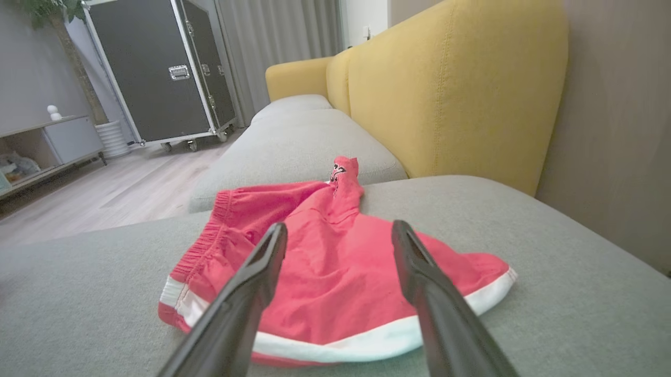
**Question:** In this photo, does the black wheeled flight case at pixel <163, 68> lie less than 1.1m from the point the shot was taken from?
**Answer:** No

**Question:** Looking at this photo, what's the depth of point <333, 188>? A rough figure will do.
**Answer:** Roughly 0.4m

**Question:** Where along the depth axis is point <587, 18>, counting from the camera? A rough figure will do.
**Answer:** Roughly 0.5m

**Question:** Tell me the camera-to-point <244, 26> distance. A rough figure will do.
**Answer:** Roughly 2.9m

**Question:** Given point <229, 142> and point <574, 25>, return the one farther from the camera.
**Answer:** Point <229, 142>

